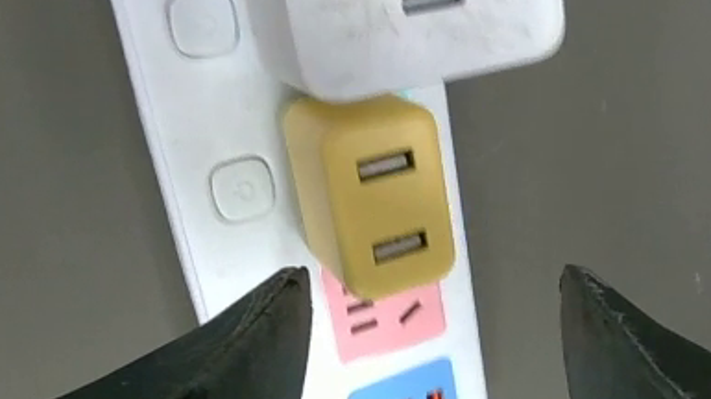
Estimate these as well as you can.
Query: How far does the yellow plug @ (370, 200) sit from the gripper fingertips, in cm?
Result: 2.2 cm
